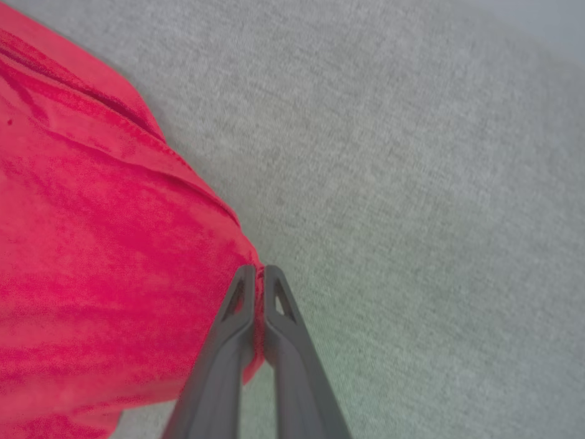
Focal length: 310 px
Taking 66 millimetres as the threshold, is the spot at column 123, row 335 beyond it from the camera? Yes
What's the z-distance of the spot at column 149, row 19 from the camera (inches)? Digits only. 5.0
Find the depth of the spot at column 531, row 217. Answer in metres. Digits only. 0.159
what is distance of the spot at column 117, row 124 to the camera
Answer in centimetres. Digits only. 11.0
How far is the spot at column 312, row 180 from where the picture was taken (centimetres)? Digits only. 13.4
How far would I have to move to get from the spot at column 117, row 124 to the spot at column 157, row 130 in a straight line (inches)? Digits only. 0.6
